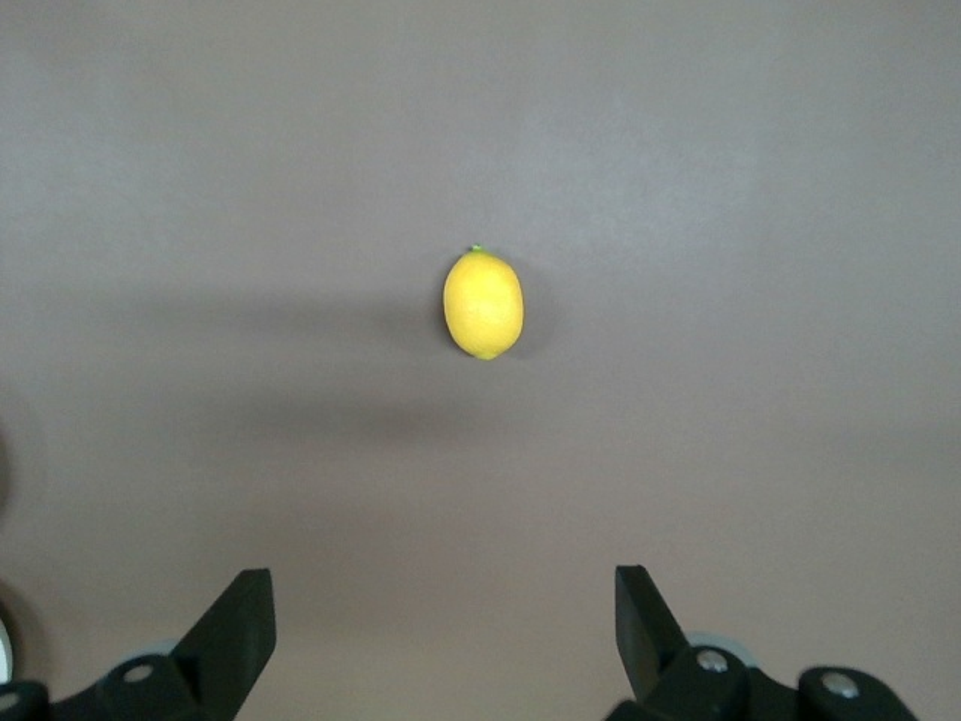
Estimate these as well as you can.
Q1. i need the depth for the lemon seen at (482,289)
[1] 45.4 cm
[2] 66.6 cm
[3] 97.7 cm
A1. [1]

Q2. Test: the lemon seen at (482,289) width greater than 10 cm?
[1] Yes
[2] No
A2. [2]

